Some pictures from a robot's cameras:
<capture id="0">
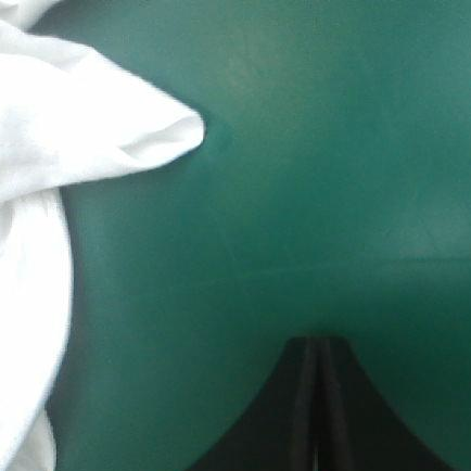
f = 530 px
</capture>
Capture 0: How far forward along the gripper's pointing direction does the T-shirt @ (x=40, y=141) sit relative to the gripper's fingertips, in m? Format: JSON {"estimate_m": 0.027}
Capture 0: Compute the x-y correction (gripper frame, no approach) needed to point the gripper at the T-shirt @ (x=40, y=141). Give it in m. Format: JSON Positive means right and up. {"right_m": -0.067, "up_m": 0.048}
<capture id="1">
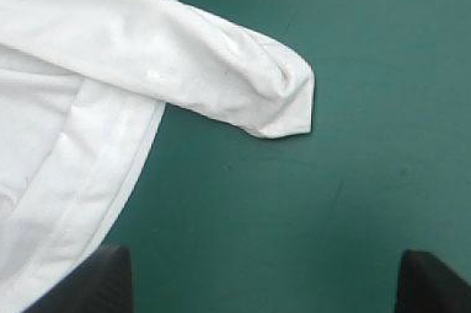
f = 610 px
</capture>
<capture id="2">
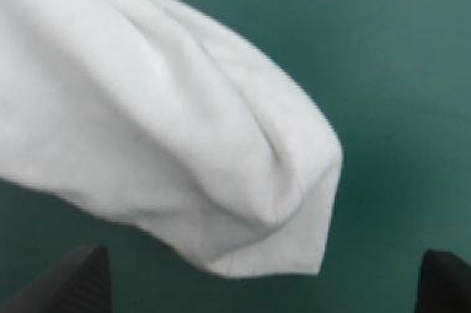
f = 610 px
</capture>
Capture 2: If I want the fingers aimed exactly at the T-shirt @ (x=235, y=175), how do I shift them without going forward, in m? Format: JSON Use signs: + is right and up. {"right_m": -0.006, "up_m": 0.014}
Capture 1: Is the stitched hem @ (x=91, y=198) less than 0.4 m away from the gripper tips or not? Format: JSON {"estimate": true}
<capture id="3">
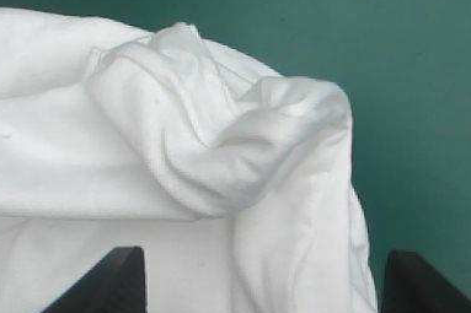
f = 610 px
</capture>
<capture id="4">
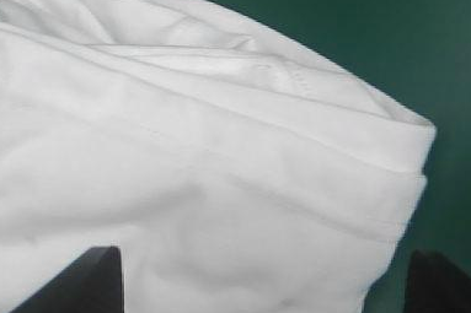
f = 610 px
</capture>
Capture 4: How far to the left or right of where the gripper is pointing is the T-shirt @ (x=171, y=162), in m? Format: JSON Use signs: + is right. {"right_m": -0.030}
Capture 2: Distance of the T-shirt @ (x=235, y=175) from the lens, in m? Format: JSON {"estimate_m": 0.141}
